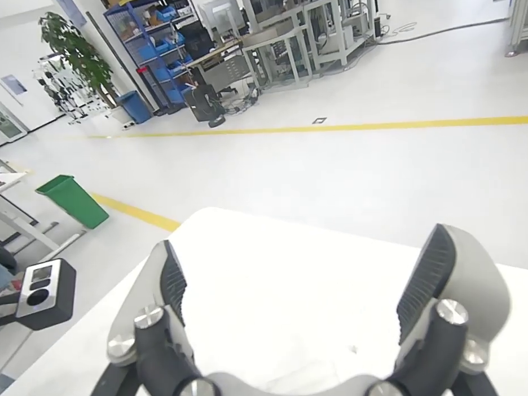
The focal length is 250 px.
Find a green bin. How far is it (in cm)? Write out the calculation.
Location: (62, 190)
Edges: (66, 211), (82, 188)
Apparent span = sqrt((82 - 66)^2 + (211 - 188)^2) = 28 px
Real span ≈ 23.9 cm
Distance = focal length * real span / apparent span = 250 * 23.9 / 28 = 213.4 cm
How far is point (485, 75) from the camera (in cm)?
208.7
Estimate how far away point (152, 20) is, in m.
4.095
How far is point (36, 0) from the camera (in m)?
4.583
